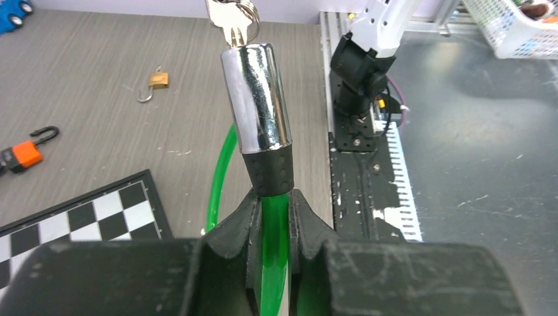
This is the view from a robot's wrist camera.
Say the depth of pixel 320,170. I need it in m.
0.475 m.

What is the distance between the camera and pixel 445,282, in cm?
3.1 cm.

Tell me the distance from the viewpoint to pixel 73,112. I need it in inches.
20.4 in.

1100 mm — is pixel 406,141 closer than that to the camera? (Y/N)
Y.

